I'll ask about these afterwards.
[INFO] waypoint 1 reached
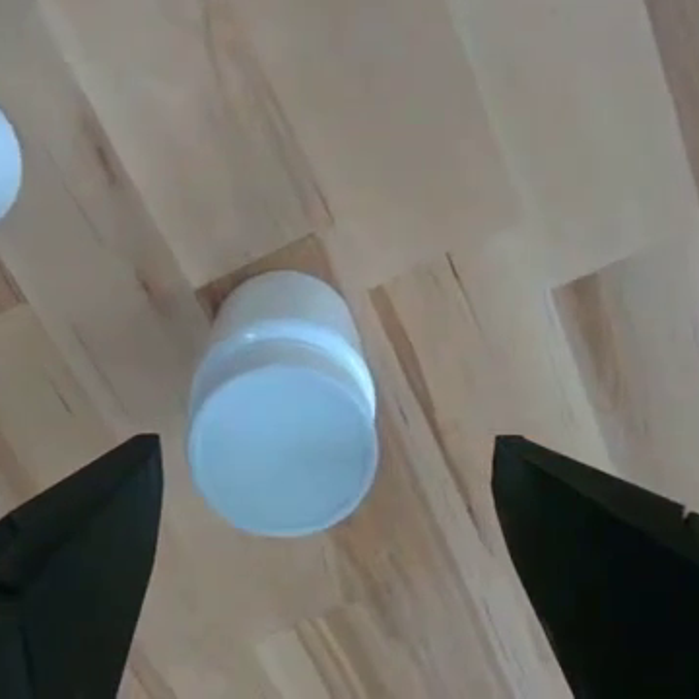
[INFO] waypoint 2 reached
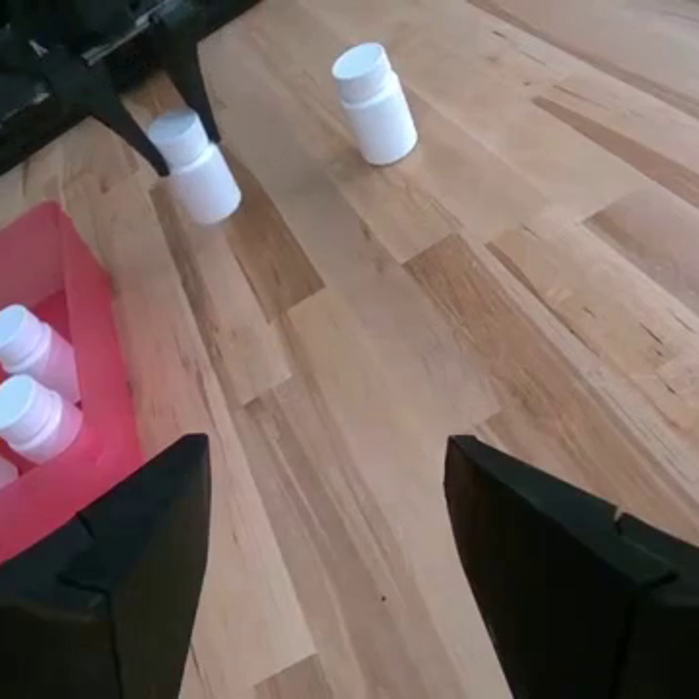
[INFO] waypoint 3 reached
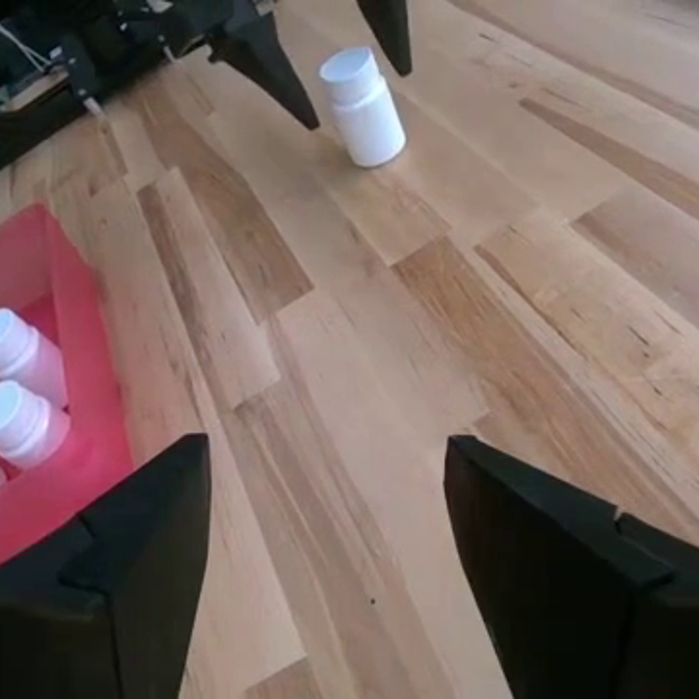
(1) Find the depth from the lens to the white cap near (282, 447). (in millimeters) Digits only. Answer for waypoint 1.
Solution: 115
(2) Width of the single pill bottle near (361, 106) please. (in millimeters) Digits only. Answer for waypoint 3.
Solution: 40
